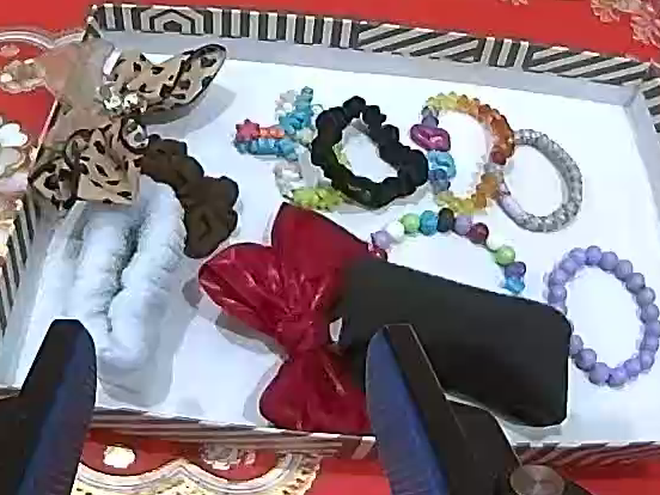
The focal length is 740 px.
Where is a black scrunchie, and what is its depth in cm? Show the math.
Position in the image: (332, 124)
Opposite edges: (323, 112), (403, 196)
Apparent size = √((403 − 323)² + (196 − 112)²) = 116 px
Physical size ≈ 5.9 cm
Depth = focal length × physical size ÷ apparent size = 740 × 5.9 ÷ 116 = 37.6 cm
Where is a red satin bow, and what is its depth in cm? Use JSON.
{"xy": [280, 286], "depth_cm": 30.9}
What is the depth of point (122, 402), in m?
0.298
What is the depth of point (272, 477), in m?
0.281
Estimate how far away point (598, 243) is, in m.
0.347
